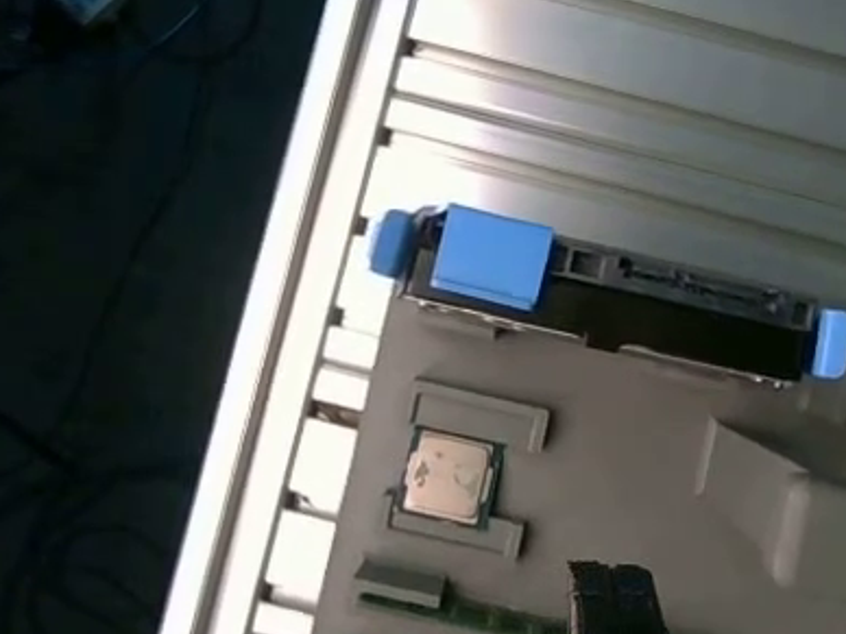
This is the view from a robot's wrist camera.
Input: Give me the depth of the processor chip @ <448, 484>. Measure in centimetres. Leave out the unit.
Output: 34.6
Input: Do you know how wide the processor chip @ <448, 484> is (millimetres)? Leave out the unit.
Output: 35
